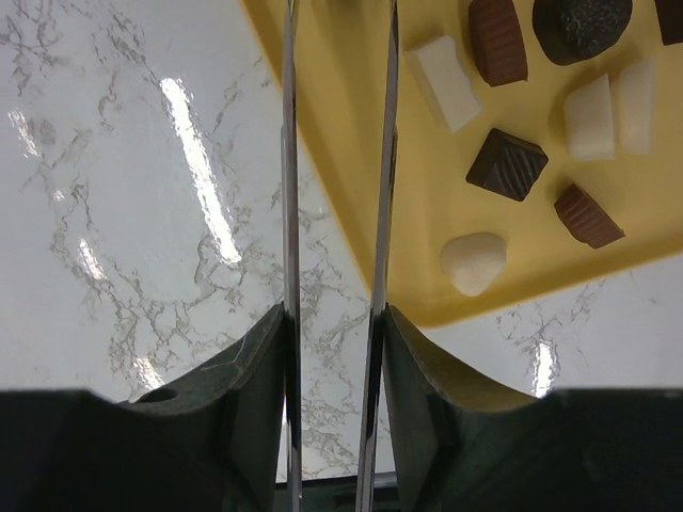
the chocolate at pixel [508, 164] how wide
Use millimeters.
28 mm.

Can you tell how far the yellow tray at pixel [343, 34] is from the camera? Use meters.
0.172 m.

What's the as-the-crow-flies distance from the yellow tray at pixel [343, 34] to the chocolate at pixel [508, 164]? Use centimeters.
9.0 cm.

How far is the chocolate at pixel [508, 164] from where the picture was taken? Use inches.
7.2 in.

